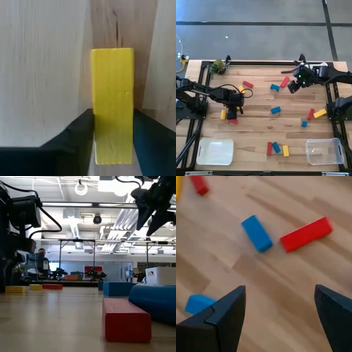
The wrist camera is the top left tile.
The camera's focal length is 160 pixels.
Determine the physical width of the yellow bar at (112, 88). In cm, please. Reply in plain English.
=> For the yellow bar at (112, 88), the width is 2.5 cm.
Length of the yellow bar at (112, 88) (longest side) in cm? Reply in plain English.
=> Based on the photo, the length of the yellow bar at (112, 88) is estimated at 7.2 cm.
